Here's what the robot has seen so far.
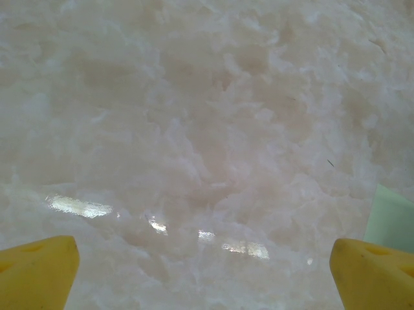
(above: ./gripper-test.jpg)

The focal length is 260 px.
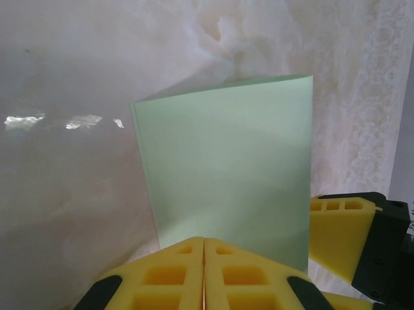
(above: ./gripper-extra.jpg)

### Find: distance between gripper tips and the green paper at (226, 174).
approx 3.0cm

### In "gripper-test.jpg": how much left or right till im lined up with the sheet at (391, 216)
20.2cm to the right.

